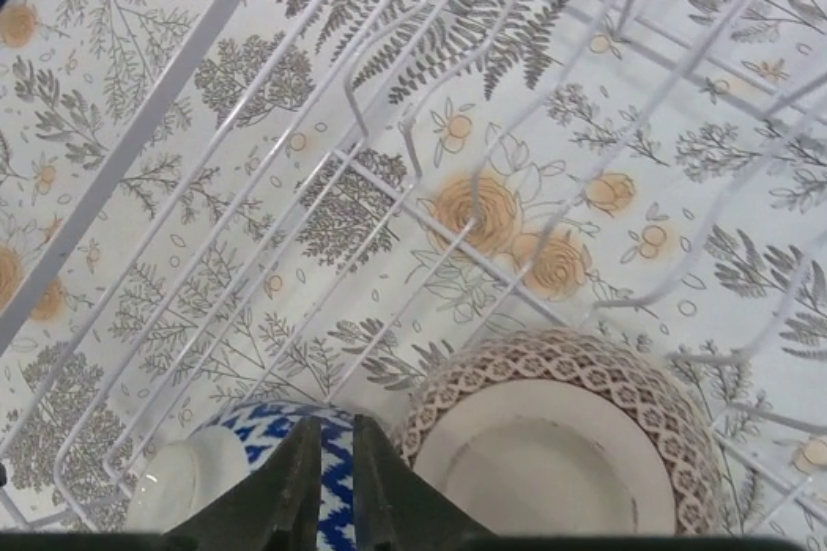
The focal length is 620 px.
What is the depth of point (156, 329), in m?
0.333
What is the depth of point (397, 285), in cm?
28.8
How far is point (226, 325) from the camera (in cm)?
31.6
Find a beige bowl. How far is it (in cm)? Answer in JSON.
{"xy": [548, 430], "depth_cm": 16.7}
